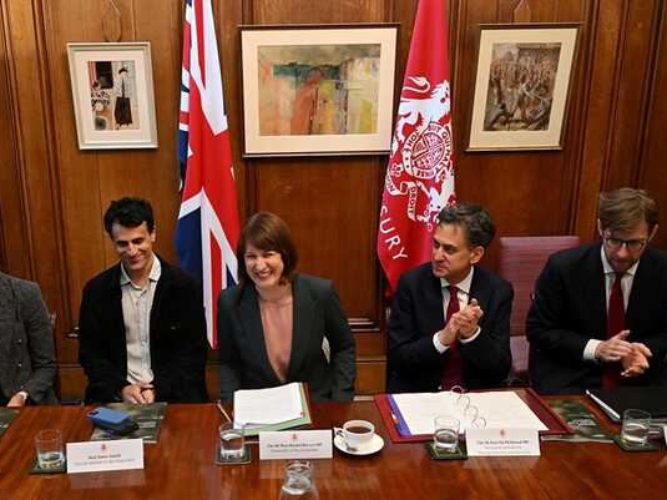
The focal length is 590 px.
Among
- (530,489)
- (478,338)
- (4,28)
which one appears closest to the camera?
(530,489)

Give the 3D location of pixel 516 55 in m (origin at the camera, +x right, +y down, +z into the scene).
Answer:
(0.93, -0.99, 3.02)

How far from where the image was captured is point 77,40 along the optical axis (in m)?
2.89

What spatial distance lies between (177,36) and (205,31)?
21 cm

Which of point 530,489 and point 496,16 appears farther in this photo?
point 496,16

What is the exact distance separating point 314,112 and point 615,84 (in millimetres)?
1586

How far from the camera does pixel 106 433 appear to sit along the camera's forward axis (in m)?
1.53

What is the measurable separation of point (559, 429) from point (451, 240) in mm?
726

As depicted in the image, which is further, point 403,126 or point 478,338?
point 403,126

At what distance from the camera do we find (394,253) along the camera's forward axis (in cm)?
309

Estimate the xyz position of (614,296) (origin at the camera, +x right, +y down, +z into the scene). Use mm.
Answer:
(1019, 167, 2170)

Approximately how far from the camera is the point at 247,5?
2.88m

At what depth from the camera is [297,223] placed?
10.5ft

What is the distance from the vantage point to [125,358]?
2259mm

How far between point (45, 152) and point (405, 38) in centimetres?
192

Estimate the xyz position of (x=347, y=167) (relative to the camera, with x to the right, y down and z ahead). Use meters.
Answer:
(0.07, -0.43, 3.13)

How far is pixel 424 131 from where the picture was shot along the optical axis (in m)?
2.93

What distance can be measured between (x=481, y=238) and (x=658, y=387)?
70 cm

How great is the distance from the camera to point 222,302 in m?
2.04

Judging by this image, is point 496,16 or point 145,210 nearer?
point 145,210

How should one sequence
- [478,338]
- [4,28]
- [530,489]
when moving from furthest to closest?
1. [4,28]
2. [478,338]
3. [530,489]

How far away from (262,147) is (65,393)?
69.3 inches

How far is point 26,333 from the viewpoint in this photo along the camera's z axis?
221cm
